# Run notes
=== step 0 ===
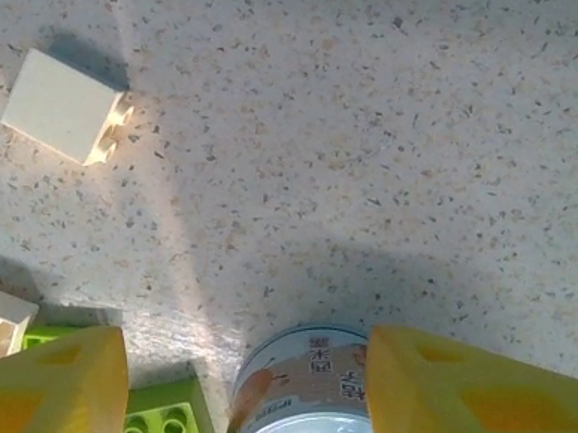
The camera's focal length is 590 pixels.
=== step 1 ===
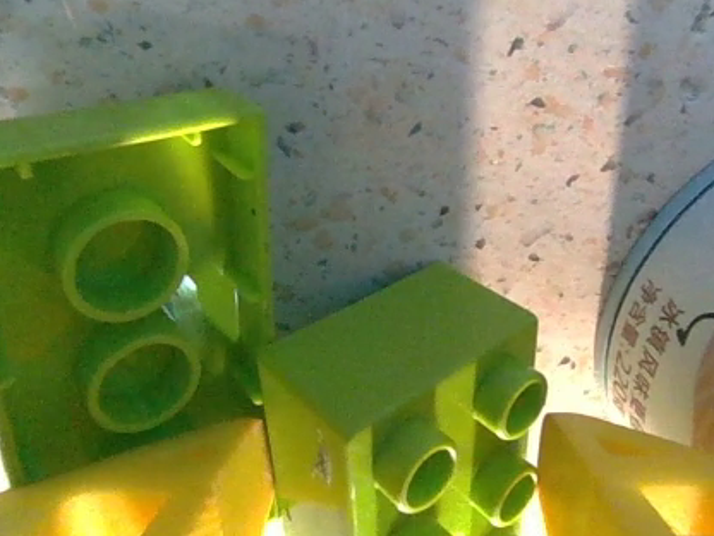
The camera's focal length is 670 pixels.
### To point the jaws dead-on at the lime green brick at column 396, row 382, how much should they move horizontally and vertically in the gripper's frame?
0.001 m left, then 0.020 m up

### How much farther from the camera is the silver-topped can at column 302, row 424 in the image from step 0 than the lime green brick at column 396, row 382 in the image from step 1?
0.096 m

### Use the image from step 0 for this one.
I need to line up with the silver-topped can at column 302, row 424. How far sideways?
0.018 m right

